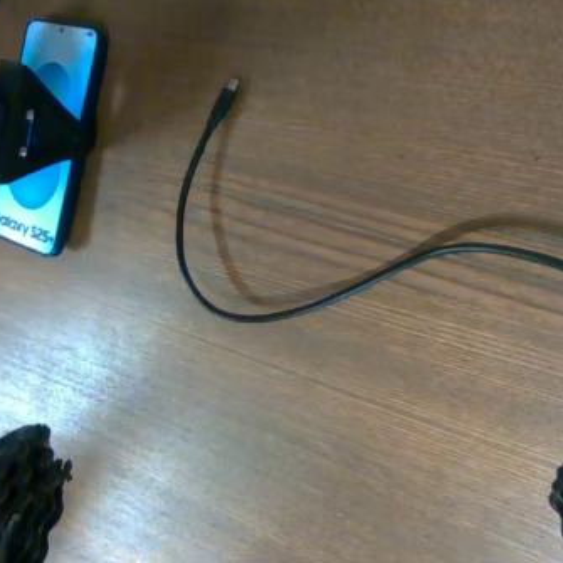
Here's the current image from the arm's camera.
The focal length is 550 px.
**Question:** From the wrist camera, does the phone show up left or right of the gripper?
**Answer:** left

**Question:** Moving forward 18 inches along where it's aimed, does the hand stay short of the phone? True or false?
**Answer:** false

